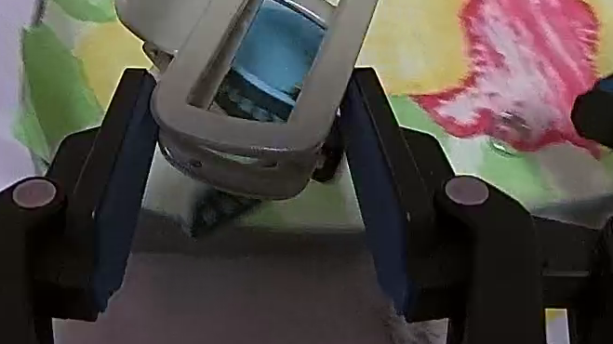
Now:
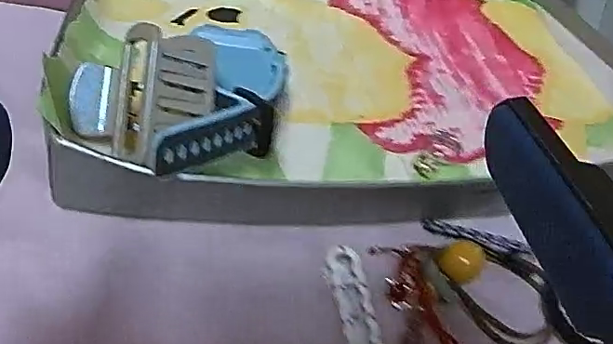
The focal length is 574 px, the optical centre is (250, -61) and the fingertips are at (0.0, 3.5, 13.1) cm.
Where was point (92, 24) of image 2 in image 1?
out of view
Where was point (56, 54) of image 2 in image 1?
[41, 18]
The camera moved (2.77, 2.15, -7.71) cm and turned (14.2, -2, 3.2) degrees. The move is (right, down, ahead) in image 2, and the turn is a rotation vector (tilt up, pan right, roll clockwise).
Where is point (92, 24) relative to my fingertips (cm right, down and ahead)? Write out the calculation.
Same point in image 1: out of view, so can't triangulate
Depth ≈ 31.2 cm
Right of the camera ≈ -8.9 cm
Down from the camera ≈ 4.8 cm
From the fingertips = (right, down, depth) − fingertips = (-8.9, 4.8, 31.2) − (0.0, 3.5, 13.1) = (-8.9, 1.3, 18.1) cm
If I closed now, would that point be between the fingertips? no
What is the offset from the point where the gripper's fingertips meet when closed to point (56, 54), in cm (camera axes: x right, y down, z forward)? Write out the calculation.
Same point in image 1: (41, 18)
Lens distortion: large, but it has little effect on this depth
With the camera's turn undone = (41, 18) rotated by (-14.2, 2, -3.2) degrees = (59, 181)
Shift in y = 181 − 54 = 127 px
Pixels from centre = 181 − (-61) = 242 px
Depth = (focal length × move down − pixels from centre × move ahead) / shift = (574 × 2.15 − 242 × (-7.71)) / 127 = (1234.1 − (-1865.82)) / 127 = 3099.92 / 127 = 24.4 cm
Right of the camera ≈ -8.7 cm
Down from the camera ≈ 5.1 cm
From the fingertips = (right, down, depth) − fingertips = (-8.7, 5.1, 24.4) − (0.0, 3.5, 13.1) = (-8.7, 1.6, 11.3) cm
If I closed now, would that point be between the fingertips? no
